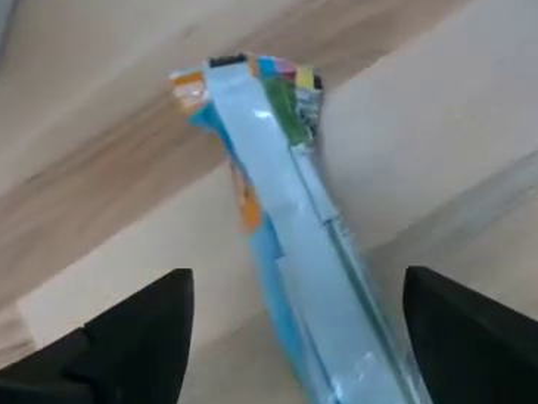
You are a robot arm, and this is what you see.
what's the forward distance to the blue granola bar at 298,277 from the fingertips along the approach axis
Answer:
18 mm
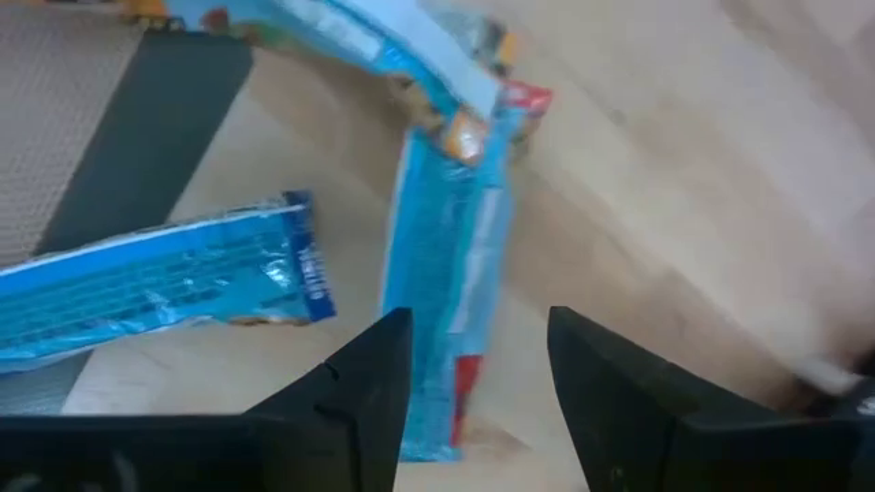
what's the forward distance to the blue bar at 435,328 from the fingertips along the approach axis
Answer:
21 mm
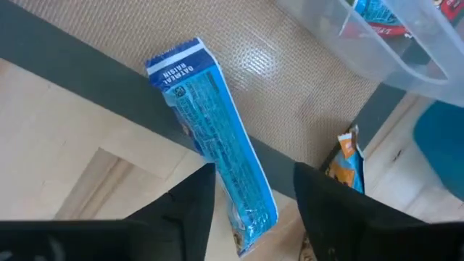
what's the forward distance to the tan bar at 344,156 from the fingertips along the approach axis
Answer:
38 mm
